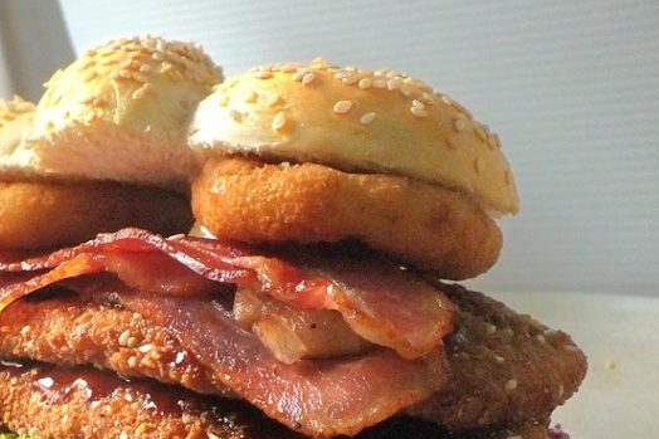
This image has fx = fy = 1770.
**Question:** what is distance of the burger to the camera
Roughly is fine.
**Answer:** Along the camera's viewing axis, the burger is 14 inches out.

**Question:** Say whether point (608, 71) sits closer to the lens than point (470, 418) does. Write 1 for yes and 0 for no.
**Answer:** 0

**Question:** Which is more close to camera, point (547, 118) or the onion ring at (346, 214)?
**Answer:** In the depth comparison of point (547, 118) and the onion ring at (346, 214), the closer one is the onion ring at (346, 214).

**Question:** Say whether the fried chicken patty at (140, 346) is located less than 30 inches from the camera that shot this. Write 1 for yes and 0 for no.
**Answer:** 1

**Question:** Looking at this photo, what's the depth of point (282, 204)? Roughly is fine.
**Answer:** Looking through the camera, point (282, 204) is about 14 inches away.

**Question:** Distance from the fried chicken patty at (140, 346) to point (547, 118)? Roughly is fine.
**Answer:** A straight line from point (547, 118) to the fried chicken patty at (140, 346) would be 9 inches long.

